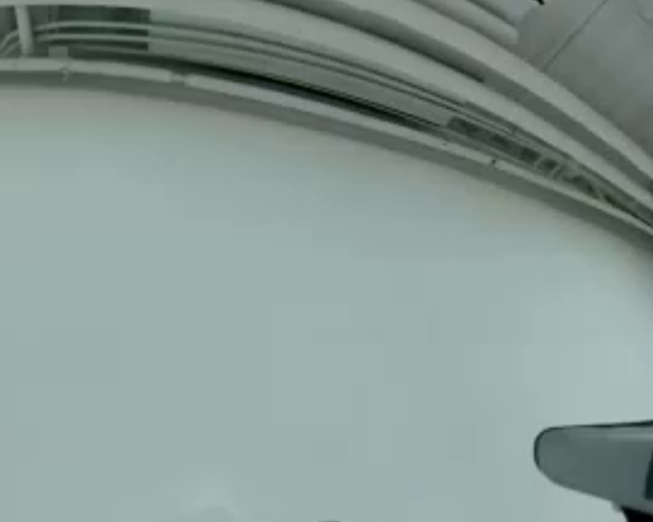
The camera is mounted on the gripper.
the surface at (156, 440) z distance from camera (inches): 26.2
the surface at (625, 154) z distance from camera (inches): 64.7
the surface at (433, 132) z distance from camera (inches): 61.5
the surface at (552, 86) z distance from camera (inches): 56.0
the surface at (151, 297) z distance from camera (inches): 33.0
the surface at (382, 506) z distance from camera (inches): 28.7
